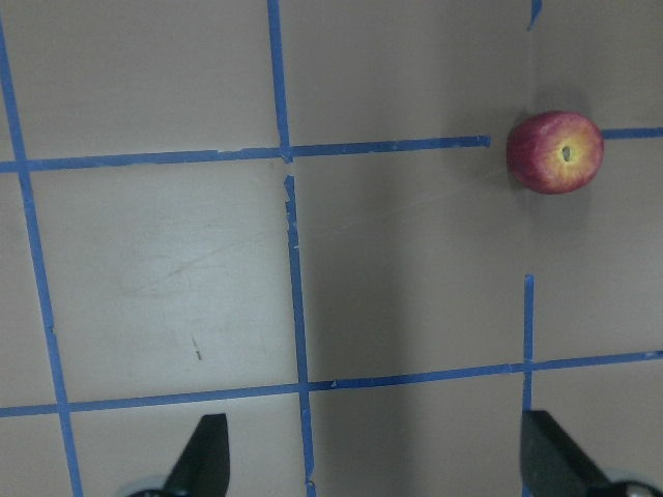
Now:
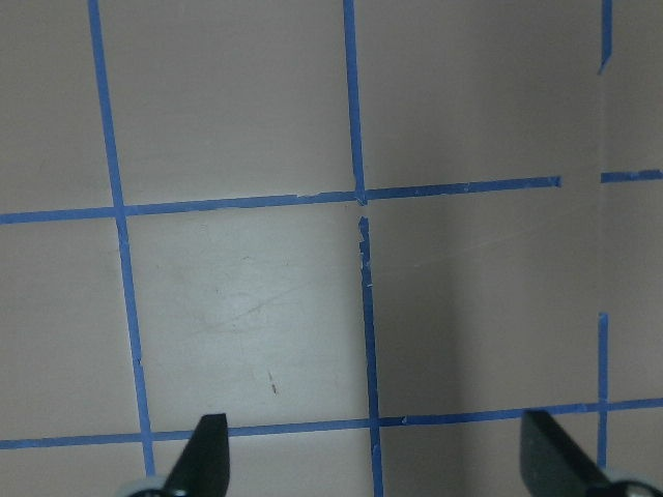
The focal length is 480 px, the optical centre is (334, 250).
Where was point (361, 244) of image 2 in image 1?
[287, 204]
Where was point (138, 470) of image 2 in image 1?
[56, 442]
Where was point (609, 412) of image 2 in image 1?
[534, 372]
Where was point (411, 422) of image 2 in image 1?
[341, 386]
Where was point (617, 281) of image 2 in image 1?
[544, 242]
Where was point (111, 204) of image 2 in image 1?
[12, 158]
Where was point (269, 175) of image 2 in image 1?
[188, 129]
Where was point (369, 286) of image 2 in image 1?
[296, 248]
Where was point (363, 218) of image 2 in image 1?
[288, 177]
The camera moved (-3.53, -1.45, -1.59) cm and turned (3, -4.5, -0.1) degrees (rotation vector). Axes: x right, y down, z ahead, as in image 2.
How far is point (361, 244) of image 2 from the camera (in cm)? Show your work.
In image 1: (287, 204)
Lens distortion: small
With the camera's turn undone = (287, 204) rotated by (-3, 4.5, 0.1) degrees = (325, 229)
Parallax in x = 325 - 361 = -36 px
Pixels from centre = 325 - 334 = -9 px
Depth = (focal length * move right - pixels from centre * move ahead) / parallax = (480 * (-3.53) - (-9) * (-1.59)) / (-36) = (-1694.4 - 14.31) / (-36) = -1708.71 / (-36) = 47.5 cm
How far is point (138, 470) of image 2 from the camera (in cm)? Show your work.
In image 1: (56, 442)
Lens distortion: small
With the camera's turn undone = (56, 442) rotated by (-3, 4.5, 0.1) degrees = (98, 463)
Parallax in x = 98 - 138 = -40 px
Pixels from centre = 98 - 334 = -236 px
Depth = (focal length * move right - pixels from centre * move ahead) / parallax = (480 * (-3.53) - (-236) * (-1.59)) / (-40) = (-1694.4 - 375.24) / (-40) = -2069.64 / (-40) = 51.7 cm
